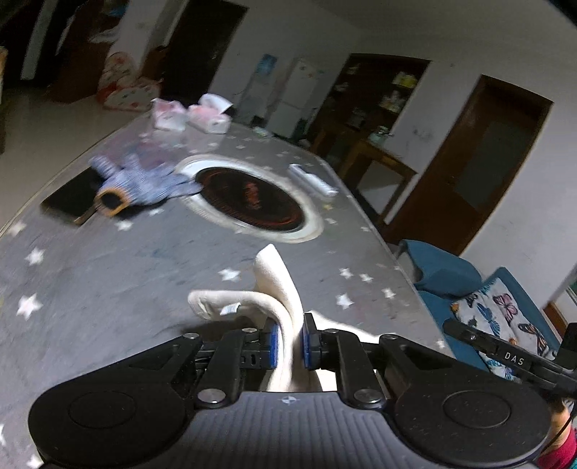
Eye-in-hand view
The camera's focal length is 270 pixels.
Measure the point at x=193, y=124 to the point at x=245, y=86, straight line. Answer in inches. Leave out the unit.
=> 165.1
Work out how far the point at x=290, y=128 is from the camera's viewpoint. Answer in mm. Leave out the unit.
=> 4321
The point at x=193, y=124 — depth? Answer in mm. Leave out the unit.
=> 720
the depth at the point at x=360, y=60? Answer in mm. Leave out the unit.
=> 3677
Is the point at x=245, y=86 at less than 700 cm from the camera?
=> yep
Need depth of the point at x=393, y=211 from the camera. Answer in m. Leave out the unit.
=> 2.588
